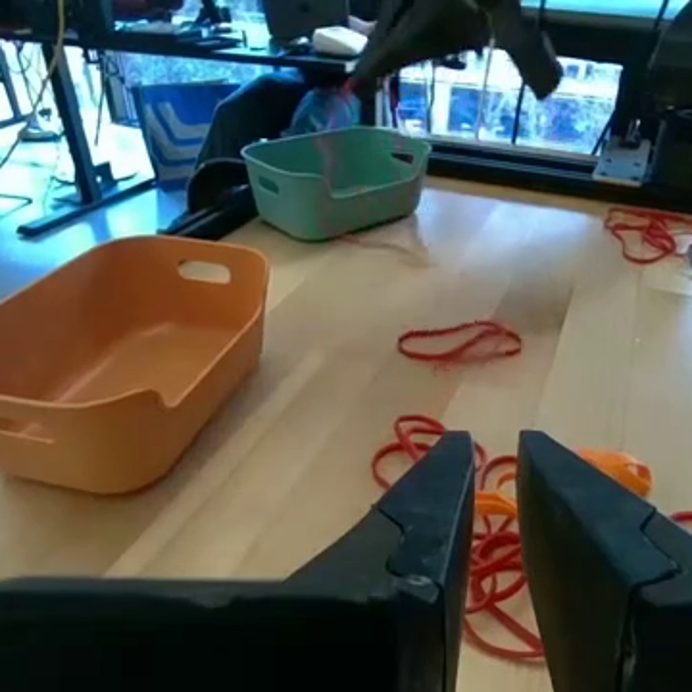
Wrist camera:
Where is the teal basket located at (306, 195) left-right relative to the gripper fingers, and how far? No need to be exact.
left 111 mm
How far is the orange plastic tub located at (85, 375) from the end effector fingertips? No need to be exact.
~301 mm
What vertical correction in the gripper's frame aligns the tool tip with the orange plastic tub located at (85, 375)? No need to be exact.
down 71 mm
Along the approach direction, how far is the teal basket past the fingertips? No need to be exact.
~402 mm
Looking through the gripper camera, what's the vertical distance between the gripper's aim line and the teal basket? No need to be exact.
up 5 mm
